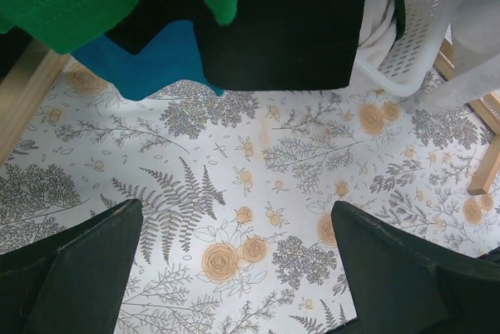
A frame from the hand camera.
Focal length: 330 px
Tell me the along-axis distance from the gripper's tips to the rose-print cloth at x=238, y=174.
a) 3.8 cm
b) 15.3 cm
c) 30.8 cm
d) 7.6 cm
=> b
